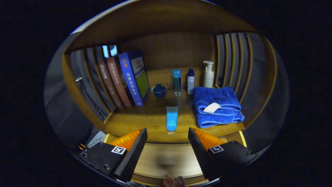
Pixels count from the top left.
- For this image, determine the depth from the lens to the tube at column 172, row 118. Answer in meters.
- I'd say 0.277 m.
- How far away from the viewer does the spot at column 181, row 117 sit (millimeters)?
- About 293 mm.
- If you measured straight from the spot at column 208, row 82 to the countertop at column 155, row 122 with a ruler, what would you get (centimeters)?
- roughly 30.1 cm
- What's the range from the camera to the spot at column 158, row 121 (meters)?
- 0.287 m or so.
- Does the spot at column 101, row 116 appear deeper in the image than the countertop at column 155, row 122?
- yes
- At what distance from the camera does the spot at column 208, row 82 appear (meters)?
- About 0.358 m.
